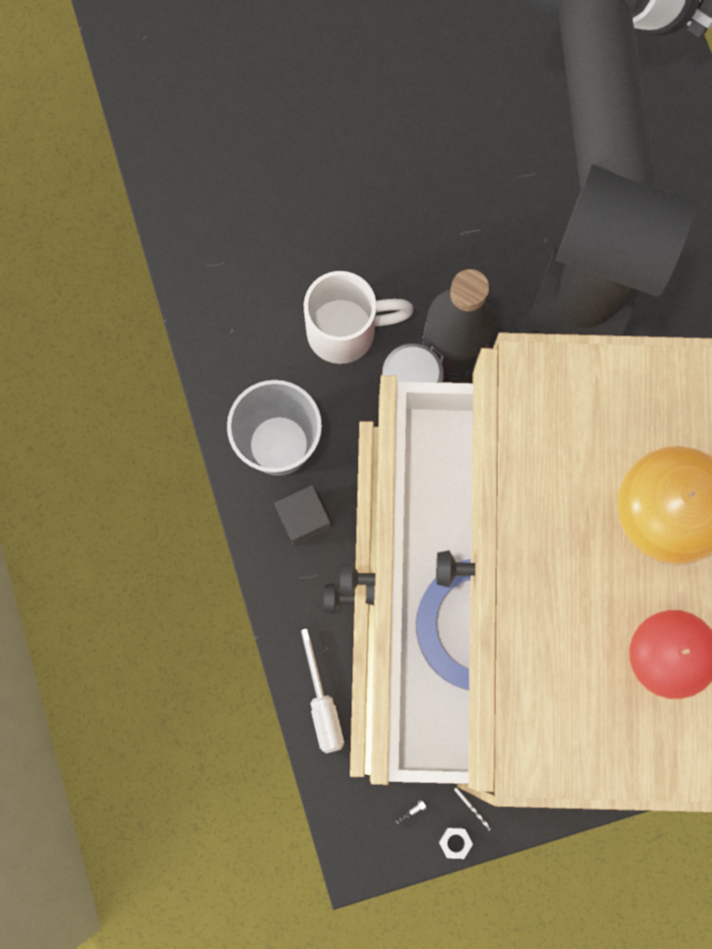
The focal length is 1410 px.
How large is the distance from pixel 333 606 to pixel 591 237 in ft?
1.469

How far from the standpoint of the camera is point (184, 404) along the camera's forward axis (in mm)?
2103

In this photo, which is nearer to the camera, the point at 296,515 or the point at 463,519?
the point at 463,519

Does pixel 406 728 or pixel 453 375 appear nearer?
pixel 406 728

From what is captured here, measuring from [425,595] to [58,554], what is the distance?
1.057 metres

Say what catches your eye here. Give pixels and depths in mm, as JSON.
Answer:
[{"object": "bottle", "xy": [460, 326], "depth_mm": 1196}, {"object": "cup", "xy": [274, 426], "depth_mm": 1353}]

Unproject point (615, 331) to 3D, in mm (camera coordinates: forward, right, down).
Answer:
(1188, 218, -121)

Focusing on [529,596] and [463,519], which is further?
[463,519]

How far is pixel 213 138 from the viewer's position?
4.628 feet

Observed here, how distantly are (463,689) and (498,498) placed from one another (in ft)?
0.682

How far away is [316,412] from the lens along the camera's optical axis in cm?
127.0

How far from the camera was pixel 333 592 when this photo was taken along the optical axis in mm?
1270

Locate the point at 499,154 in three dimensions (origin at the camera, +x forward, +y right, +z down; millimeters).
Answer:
(1409, 143, -320)

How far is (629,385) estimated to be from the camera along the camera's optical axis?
1009mm

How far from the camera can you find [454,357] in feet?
4.081

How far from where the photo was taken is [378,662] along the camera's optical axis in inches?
41.97

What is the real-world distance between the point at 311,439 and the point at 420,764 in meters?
0.337

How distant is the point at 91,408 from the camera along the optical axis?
6.894 feet
